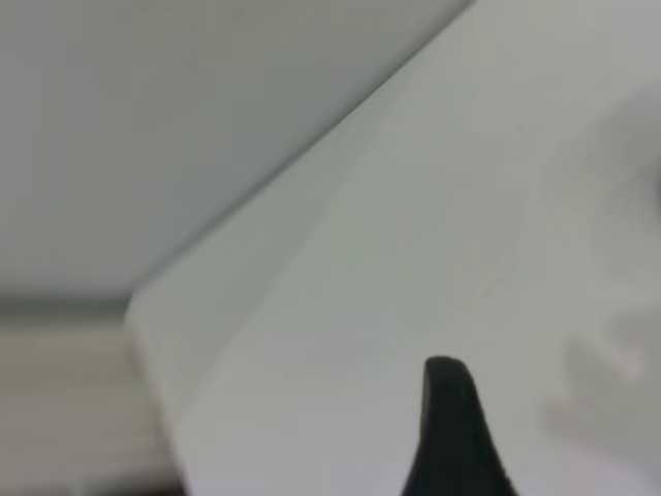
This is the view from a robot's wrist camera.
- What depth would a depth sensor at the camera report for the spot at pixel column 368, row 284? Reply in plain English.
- It's 0.565 m away.
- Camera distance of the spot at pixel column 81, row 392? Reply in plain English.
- Roughly 0.682 m.
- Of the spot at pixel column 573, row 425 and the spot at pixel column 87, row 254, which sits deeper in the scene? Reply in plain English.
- That's the spot at pixel column 87, row 254.
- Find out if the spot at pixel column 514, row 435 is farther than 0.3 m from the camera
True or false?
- True
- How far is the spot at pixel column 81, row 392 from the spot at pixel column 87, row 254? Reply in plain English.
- Around 0.154 m, point to point.
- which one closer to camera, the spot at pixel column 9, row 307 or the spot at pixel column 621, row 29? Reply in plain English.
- Going with the spot at pixel column 621, row 29.
